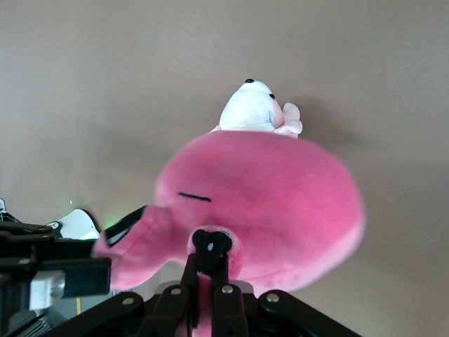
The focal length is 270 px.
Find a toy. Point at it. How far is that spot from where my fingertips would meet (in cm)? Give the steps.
Where the fingertips would meet: at (208, 268), depth ≈ 16.4 cm
Toy: at (265, 189), depth ≈ 19.0 cm
Forward = object depth - fingertip depth = 19.0 - 16.4 = 2.6 cm
Right of the fingertips ≈ 3.8 cm
Down from the fingertips ≈ -4.6 cm
Straight-line distance = √(forward² + right² + down²) = √(2.6² + 3.8² + (-4.6)²) = 6.5 cm
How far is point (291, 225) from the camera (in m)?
0.18
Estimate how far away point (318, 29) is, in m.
0.48
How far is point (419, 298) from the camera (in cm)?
51.0
